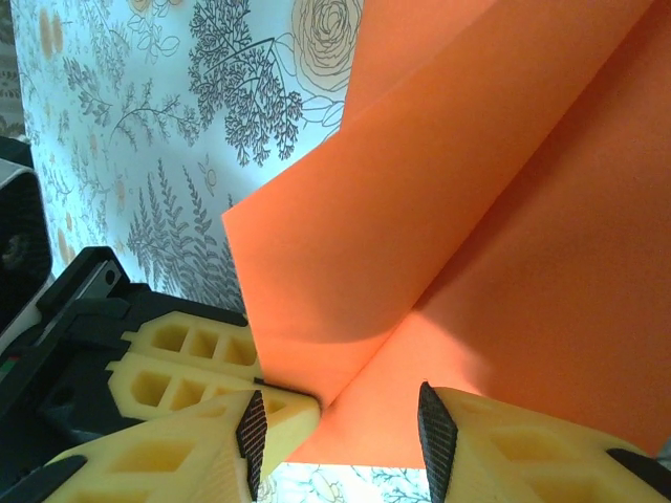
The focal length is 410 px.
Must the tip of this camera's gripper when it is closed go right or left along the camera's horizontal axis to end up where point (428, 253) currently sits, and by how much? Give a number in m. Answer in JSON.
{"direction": "right", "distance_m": 0.020}

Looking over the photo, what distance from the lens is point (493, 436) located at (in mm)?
69

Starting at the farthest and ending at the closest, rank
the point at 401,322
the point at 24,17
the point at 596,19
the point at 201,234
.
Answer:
the point at 24,17 → the point at 201,234 → the point at 401,322 → the point at 596,19

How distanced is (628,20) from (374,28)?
2.27 inches

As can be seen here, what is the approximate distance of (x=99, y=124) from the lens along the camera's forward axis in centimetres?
28.2

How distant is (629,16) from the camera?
6.8 centimetres

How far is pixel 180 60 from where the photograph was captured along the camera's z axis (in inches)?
7.28

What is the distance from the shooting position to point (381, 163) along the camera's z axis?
79 mm

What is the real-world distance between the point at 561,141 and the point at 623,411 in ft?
0.18

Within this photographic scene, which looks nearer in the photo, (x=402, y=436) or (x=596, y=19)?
(x=596, y=19)

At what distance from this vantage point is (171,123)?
0.660ft

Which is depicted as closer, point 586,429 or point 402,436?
point 586,429

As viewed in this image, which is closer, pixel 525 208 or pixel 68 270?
pixel 525 208

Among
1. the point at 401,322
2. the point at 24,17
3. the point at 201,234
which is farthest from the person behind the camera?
the point at 24,17

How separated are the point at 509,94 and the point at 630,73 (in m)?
0.02

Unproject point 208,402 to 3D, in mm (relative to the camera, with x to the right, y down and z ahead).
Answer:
(-26, 31, 82)

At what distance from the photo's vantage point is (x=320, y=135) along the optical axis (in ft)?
0.42

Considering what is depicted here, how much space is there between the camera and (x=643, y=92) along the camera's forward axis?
0.07m

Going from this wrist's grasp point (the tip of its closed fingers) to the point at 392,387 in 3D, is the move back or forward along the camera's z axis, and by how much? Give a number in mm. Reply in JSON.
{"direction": "forward", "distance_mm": 29}

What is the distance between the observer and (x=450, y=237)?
0.10 metres

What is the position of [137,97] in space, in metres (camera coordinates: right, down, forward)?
(-0.112, -0.085, 0.226)

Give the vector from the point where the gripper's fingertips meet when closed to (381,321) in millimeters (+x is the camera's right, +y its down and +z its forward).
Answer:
(10, -17, 17)

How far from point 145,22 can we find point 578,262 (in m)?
0.23

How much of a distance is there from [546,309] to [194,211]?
0.534ft

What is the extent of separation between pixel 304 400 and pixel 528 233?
0.277ft

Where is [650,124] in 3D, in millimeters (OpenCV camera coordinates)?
(54, -22, 70)

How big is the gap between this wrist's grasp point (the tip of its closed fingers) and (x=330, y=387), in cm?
3.8
